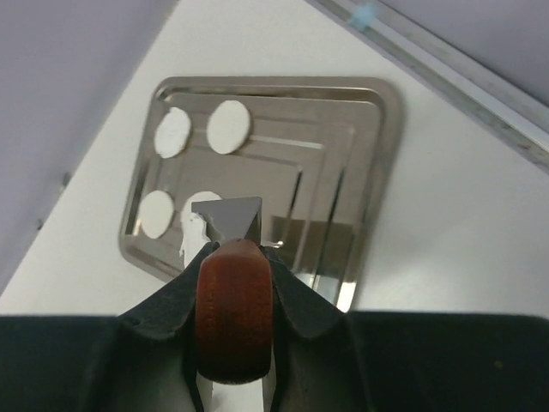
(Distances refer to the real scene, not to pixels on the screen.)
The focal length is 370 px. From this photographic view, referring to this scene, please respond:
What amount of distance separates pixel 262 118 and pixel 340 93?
3.71 inches

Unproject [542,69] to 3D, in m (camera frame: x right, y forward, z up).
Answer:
(0.185, 0.270, 0.095)

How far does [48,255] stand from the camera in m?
0.65

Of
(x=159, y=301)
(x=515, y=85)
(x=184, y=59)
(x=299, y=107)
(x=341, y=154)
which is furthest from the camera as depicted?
(x=184, y=59)

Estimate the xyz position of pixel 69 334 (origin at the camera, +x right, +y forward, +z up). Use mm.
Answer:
(-18, 31, -11)

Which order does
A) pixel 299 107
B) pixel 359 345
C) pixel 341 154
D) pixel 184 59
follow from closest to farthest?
1. pixel 359 345
2. pixel 341 154
3. pixel 299 107
4. pixel 184 59

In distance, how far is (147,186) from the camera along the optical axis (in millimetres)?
511

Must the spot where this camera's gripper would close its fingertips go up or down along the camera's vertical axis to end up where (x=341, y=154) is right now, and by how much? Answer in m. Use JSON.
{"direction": "up", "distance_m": 0.066}

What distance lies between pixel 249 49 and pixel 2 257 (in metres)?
0.68

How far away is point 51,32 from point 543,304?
2.023ft

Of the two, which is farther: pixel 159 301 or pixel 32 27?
pixel 32 27

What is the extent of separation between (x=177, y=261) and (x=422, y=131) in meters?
0.31

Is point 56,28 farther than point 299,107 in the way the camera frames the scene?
Yes

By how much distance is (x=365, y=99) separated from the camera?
0.35 metres

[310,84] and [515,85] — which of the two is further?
[310,84]

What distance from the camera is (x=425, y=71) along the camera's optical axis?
33.2 centimetres

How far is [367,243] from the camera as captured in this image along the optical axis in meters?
0.33

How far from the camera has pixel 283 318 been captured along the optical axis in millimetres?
78

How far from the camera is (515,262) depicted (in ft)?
0.90

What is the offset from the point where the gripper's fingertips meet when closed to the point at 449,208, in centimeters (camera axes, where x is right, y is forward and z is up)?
(15.1, 15.3, 1.6)

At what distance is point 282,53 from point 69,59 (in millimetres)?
335

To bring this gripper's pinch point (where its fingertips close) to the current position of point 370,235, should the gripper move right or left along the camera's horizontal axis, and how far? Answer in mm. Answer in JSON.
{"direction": "right", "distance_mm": 97}

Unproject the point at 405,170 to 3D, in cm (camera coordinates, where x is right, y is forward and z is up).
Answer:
(11.0, 32.4, 3.0)

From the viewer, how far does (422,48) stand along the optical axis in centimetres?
33.8

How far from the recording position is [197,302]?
3.29 inches

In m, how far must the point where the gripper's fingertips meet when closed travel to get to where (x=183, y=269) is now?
0.32

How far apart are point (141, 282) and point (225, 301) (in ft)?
1.49
